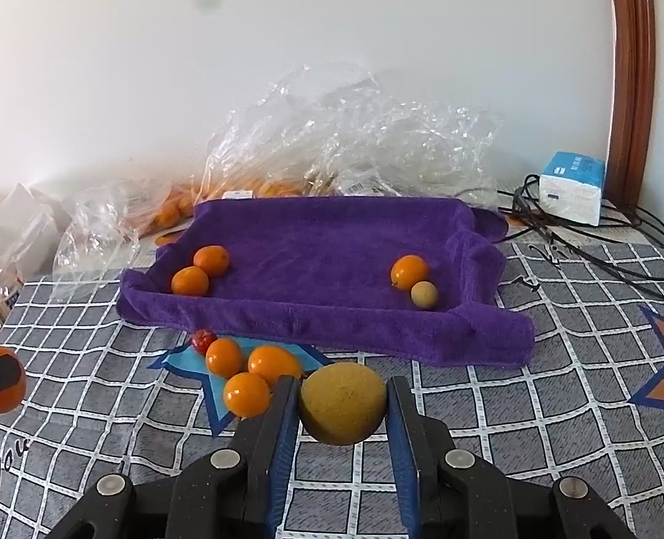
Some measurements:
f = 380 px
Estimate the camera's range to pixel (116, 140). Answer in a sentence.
The estimated depth of pixel (116, 140) from the camera is 59.5 centimetres.
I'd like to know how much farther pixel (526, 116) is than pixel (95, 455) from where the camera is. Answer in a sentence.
Subtracting the depth of pixel (95, 455) from that of pixel (526, 116) gives 28.5 centimetres.
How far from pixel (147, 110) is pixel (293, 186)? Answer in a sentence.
Pixel (293, 186) and pixel (147, 110) sit about 31.1 centimetres from each other.
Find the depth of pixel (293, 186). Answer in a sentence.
Pixel (293, 186) has a depth from the camera of 53.6 centimetres.
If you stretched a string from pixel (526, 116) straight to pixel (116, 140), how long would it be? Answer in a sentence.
The distance from pixel (526, 116) to pixel (116, 140) is 71.2 centimetres.
